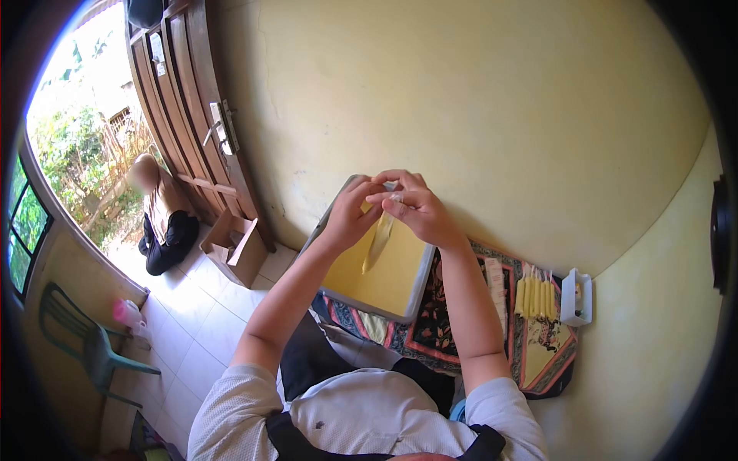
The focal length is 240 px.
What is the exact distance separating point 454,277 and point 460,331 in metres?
0.116

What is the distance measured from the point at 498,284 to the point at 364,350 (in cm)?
89.0

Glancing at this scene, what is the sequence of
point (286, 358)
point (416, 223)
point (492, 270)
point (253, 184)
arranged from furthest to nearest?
point (253, 184)
point (492, 270)
point (286, 358)
point (416, 223)

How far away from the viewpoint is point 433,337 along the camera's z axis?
0.581 metres

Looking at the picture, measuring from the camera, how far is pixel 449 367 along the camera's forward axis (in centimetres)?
53.9

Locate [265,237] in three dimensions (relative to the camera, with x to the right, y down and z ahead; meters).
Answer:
(-0.655, 0.029, 1.383)

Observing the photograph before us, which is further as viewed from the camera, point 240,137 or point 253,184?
point 253,184

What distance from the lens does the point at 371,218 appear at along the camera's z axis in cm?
39.7

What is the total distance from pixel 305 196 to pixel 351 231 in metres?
0.702

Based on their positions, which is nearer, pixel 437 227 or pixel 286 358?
pixel 437 227

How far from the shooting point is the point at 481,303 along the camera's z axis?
14.17 inches

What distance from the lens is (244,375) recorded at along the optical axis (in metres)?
0.273

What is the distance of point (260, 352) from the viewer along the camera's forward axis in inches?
14.25

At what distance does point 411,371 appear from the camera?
877 millimetres

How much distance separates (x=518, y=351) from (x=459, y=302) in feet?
1.382

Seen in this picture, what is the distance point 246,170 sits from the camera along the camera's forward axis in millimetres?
1058

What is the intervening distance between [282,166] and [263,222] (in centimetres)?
52.6

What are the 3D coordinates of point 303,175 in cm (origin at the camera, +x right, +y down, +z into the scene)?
(-27.5, -23.8, 93.0)

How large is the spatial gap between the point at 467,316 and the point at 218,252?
1.169 meters

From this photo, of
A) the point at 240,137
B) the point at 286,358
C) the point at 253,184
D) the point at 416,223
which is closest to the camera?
the point at 416,223

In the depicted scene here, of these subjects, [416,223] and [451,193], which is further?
[451,193]

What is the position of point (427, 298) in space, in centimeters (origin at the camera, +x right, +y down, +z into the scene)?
(16.5, 19.0, 65.6)

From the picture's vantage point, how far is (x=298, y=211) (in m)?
1.134
